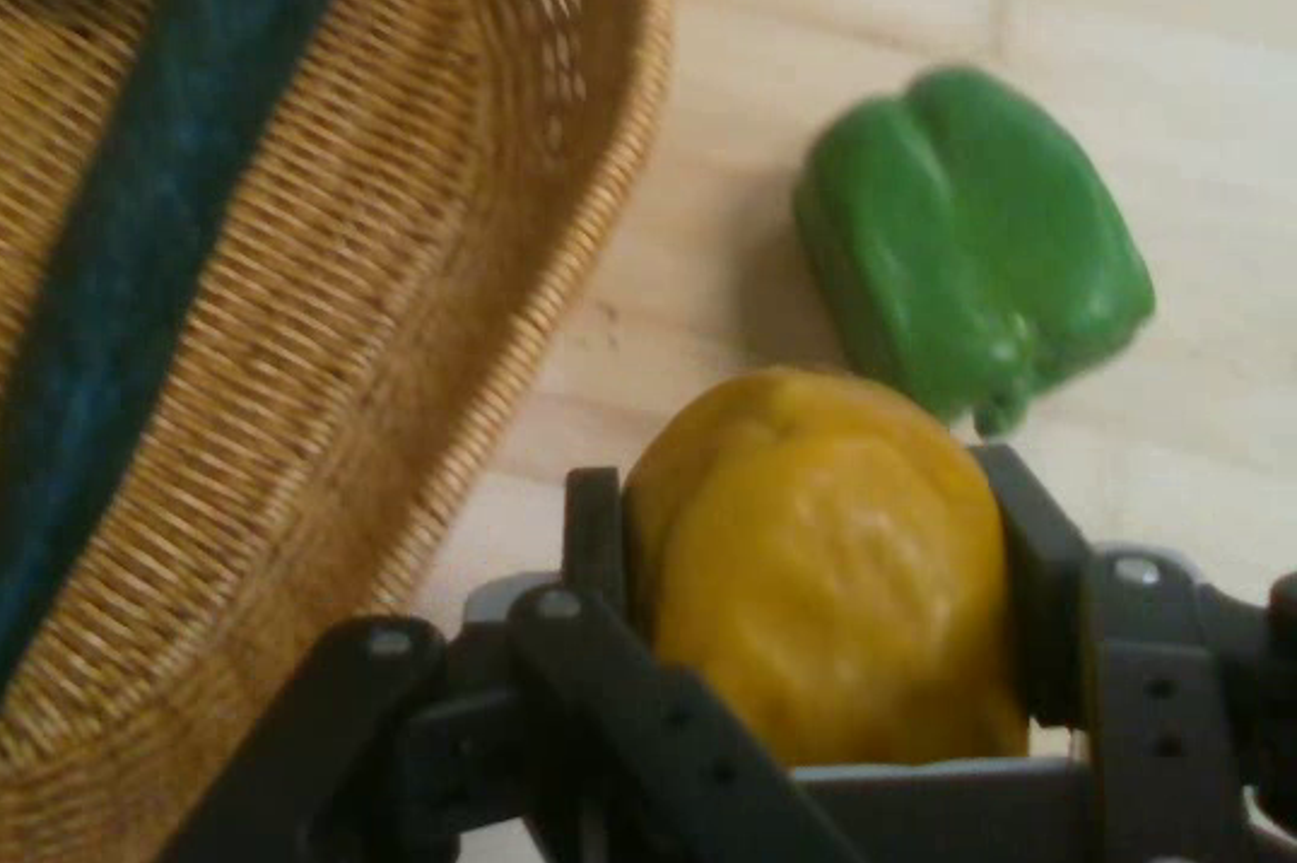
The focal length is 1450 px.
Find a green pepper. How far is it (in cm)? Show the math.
Pixel: (970, 247)
Opposite edges: (869, 99), (1050, 390)
Apparent size = √((1050 - 869)² + (390 - 99)²) = 343 px
Physical size ≈ 7.8 cm
Depth = focal length · physical size / apparent size = 1450 · 7.8 / 343 = 33.0 cm
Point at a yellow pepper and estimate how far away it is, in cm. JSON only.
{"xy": [830, 565], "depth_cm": 14.8}
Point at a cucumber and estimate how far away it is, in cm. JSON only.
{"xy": [165, 222], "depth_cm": 32.6}
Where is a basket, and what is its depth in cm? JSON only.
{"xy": [454, 198], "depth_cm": 38.2}
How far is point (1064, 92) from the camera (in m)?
0.392
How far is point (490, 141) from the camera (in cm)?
38.6
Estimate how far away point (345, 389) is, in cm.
36.8
